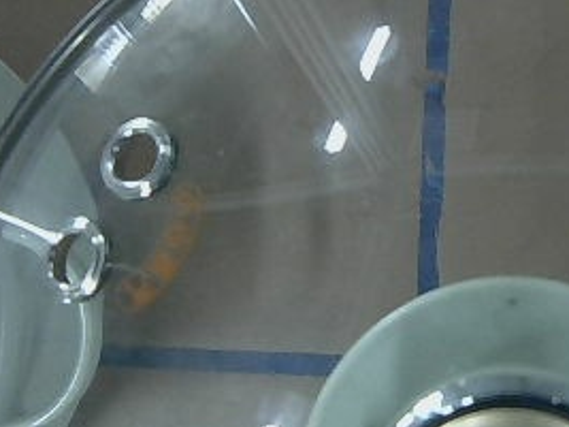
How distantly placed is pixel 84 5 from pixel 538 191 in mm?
220

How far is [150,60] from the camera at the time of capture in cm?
22.4

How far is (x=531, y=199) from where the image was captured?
0.427m

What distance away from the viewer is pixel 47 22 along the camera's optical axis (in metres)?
0.465

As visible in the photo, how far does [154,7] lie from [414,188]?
237mm

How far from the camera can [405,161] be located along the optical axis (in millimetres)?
408

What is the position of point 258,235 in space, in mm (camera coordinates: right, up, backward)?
(-11, -10, -445)

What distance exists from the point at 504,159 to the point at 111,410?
188 mm

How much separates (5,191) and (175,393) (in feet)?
0.763

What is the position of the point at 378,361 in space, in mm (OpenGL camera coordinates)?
(15, -24, -162)

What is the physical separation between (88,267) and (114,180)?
2.1cm

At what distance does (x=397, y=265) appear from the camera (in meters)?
0.445

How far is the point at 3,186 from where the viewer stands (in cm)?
21.8

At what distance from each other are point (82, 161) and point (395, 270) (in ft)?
0.786

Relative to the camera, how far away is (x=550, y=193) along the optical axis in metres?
0.424

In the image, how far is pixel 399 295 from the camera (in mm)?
443

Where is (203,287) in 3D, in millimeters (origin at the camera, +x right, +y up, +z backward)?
(-35, -32, -448)

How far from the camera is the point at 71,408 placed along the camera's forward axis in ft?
1.287
